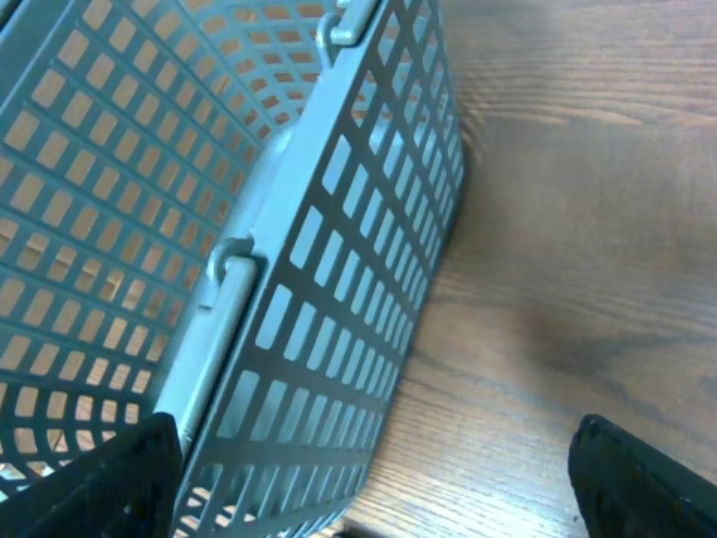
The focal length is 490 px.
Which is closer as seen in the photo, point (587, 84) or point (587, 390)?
point (587, 390)

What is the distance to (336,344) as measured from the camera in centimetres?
24.5

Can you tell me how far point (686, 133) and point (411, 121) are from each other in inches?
10.77

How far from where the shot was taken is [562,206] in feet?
1.365

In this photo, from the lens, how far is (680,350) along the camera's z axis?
0.341 metres

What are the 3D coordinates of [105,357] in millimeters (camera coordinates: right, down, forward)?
(-210, 74, 406)

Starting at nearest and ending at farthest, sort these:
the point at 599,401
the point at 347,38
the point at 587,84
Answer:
the point at 347,38, the point at 599,401, the point at 587,84

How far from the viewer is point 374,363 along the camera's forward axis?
318mm

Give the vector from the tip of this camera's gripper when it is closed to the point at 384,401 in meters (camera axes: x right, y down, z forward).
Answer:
(0.019, 0.068, 0.280)

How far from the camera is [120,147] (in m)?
0.393

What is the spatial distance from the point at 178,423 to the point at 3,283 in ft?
0.912

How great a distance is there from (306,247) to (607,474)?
13.2cm

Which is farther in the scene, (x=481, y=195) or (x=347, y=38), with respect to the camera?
(x=481, y=195)

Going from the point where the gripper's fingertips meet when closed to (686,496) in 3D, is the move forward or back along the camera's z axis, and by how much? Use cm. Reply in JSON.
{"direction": "back", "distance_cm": 3.3}

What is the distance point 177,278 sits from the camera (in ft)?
1.516

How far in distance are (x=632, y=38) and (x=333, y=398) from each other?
0.438 meters

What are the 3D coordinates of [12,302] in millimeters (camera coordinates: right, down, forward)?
(-240, 23, 341)

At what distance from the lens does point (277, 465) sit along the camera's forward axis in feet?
0.691

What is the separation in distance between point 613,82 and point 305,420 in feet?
1.356

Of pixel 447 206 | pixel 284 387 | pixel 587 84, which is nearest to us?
pixel 284 387

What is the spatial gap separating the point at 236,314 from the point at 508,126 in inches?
15.77

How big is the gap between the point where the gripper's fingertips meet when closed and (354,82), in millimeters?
129

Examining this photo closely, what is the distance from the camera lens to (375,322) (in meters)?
0.298

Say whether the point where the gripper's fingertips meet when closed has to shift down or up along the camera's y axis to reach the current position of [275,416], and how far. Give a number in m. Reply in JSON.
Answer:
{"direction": "down", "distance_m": 0.025}

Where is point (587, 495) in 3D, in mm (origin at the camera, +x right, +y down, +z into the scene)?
(42, 42, 88)

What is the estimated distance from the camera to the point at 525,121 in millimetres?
461

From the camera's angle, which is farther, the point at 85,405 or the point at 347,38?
the point at 85,405
